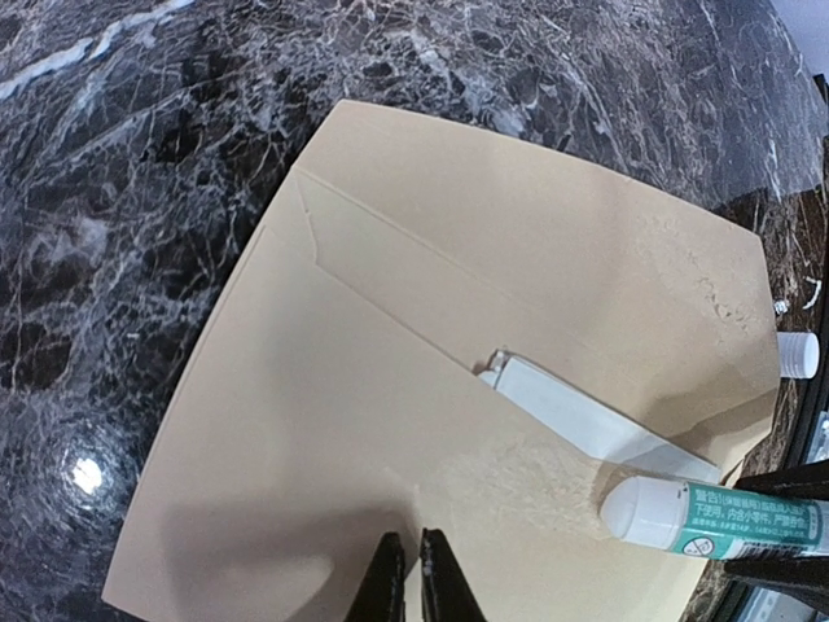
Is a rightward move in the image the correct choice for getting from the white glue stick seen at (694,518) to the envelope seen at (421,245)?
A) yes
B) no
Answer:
B)
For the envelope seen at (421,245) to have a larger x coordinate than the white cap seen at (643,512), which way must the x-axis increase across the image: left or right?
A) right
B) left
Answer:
B)
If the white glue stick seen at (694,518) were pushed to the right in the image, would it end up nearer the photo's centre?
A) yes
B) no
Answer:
B)
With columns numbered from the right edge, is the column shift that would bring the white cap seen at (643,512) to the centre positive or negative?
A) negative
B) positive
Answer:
B)
